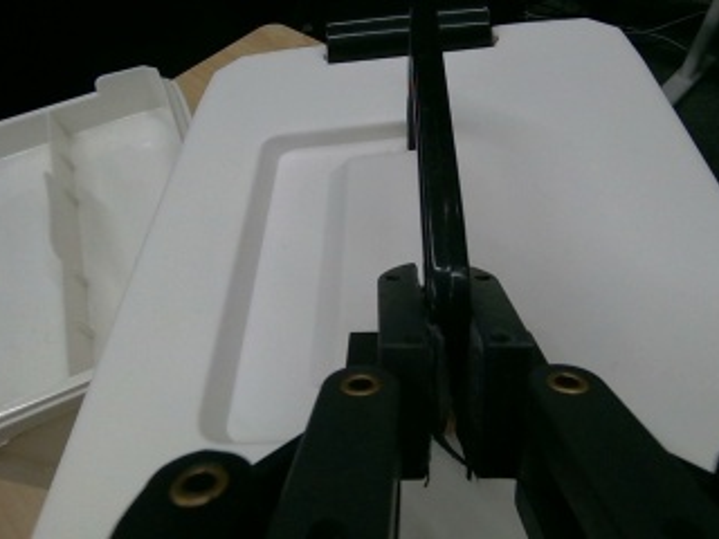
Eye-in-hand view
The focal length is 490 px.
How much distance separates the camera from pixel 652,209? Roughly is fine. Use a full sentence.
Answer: In this image, the depth of pixel 652,209 is roughly 14 cm.
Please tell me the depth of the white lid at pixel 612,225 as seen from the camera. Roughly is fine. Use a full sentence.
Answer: The depth of the white lid at pixel 612,225 is 14 cm.
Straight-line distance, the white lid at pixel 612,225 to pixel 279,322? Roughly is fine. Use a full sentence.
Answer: The Euclidean distance from the white lid at pixel 612,225 to pixel 279,322 measures 11 cm.
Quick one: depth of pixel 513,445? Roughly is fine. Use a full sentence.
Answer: The camera is separated from pixel 513,445 by 7 cm.
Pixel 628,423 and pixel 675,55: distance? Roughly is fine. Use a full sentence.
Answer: The actual distance between pixel 628,423 and pixel 675,55 is close to 193 cm.
